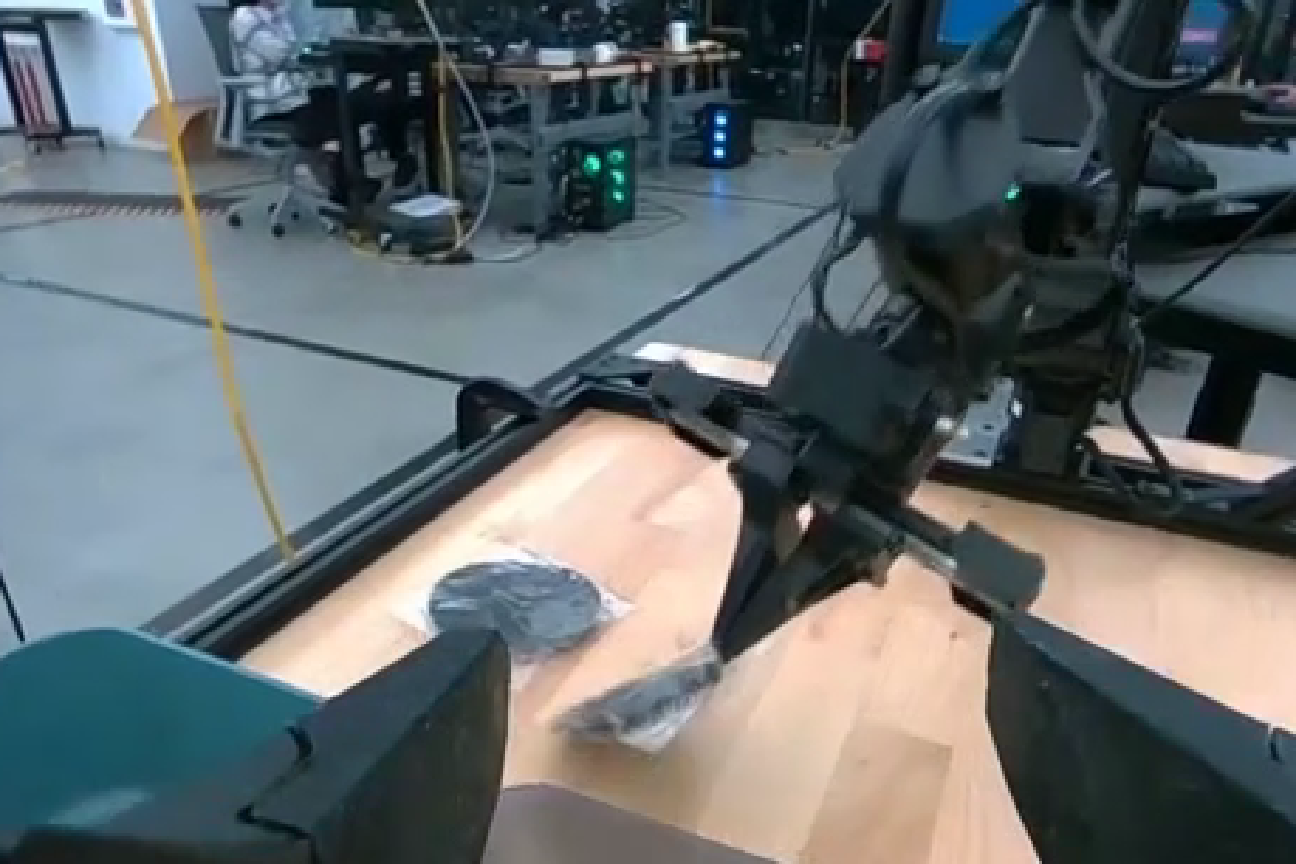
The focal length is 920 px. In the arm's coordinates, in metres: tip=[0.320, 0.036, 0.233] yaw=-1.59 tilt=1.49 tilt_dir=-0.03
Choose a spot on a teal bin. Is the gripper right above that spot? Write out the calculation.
Teal bin: pixel (103, 715)
Where the gripper would land: below the picture
Offset right in the picture: about -0.227 m
Offset up in the picture: about 0.205 m
Picture right, in the arm's axes = (cos(yaw), sin(yaw)) = (cos(-1.59), sin(-1.59)) = (-0.019, -1.000)
Picture up, in the arm's axes = (-sin(yaw), cos(yaw)) = (1.000, -0.019)
Move = offset right * picture right + offset up * picture up = -0.227 * (-0.019, -1.000) + 0.205 * (1.000, -0.019) = (0.209, 0.223) m
Goal = tip + move = (0.320, 0.036) + (0.209, 0.223) = (0.529, 0.259) m
Length of the move = sqrt(0.209^2 + 0.223^2) = 0.306 m
Lined up (within 0.02 m)? 0.306 >= 0.02, so no
